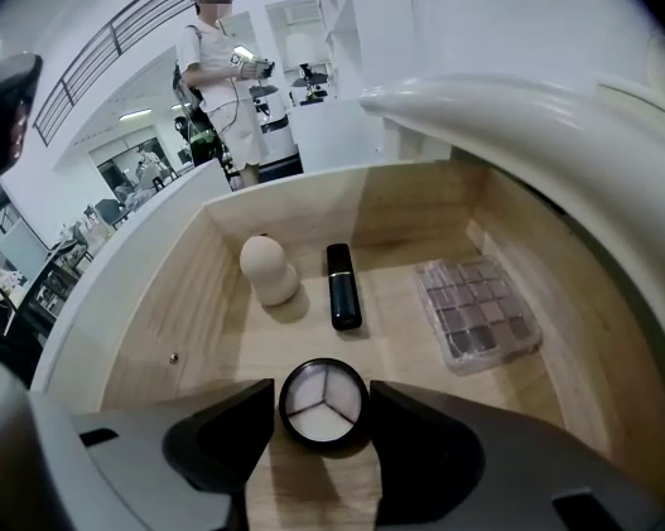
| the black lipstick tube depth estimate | 14 cm |
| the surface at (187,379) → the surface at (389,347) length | 14 cm |
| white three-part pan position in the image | (323,409) |
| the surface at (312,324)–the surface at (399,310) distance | 7 cm |
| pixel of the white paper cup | White paper cup not visible |
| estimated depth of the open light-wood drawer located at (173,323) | 9 cm |
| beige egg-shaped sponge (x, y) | (269,270) |
